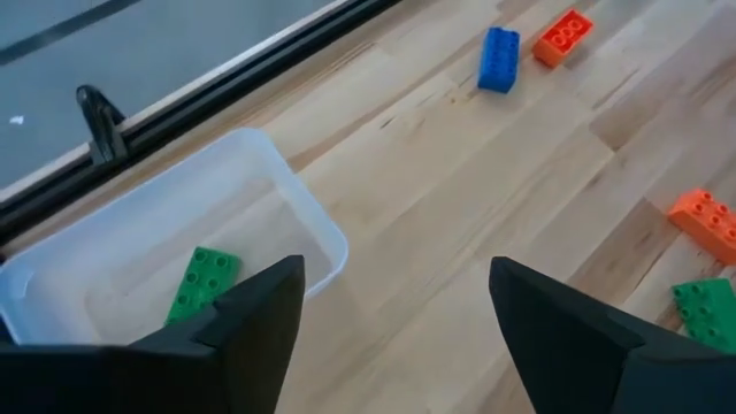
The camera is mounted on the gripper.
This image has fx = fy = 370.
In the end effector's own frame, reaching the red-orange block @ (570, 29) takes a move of 19.6 centimeters right, 10.1 centimeters up and 32.7 centimeters forward.
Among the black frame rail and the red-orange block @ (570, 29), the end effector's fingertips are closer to the black frame rail.
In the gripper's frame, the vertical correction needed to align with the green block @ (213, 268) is 7.7 centimeters down.
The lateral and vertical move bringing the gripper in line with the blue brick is 11.5 centimeters right and 7.1 centimeters up.
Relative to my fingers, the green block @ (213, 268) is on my left.
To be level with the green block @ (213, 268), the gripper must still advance 14.4 centimeters.
